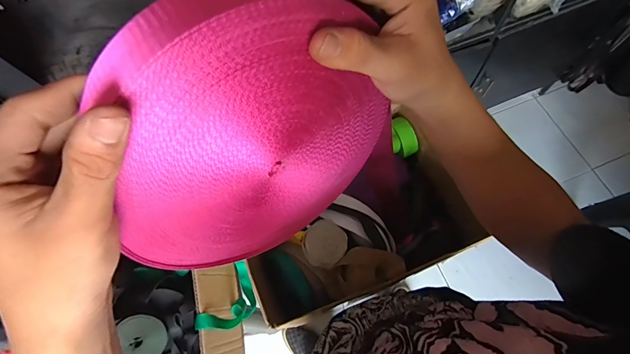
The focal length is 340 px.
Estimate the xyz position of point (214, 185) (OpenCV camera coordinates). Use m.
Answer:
(-0.059, 0.005, 0.205)

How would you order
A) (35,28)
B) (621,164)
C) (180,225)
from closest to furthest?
(180,225), (35,28), (621,164)

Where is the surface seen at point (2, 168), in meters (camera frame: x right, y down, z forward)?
(-0.131, -0.004, 0.148)

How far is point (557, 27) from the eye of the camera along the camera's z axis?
4.374 feet

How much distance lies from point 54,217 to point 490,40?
3.676 ft

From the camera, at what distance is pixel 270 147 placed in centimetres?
21.0

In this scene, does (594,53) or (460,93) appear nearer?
(460,93)

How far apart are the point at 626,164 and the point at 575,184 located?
0.664ft

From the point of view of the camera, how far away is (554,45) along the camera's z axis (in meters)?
1.416

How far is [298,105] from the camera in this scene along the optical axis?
0.197 m

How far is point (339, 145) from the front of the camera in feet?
0.809

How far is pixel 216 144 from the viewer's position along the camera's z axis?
0.186m

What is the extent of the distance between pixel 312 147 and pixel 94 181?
0.126m

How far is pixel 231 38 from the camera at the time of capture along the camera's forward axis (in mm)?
156

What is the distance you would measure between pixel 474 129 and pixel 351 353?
0.961ft

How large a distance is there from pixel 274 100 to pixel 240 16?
0.155 ft

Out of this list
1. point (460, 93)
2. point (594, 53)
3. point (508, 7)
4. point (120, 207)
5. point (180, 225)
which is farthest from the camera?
point (594, 53)

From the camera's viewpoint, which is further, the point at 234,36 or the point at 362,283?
the point at 362,283

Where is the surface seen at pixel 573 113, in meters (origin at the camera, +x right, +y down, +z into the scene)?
(1.217, -0.303, 1.581)

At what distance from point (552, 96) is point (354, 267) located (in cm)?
151.4

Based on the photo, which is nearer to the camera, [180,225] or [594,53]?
[180,225]

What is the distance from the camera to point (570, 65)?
4.730 ft

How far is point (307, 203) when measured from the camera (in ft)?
0.918
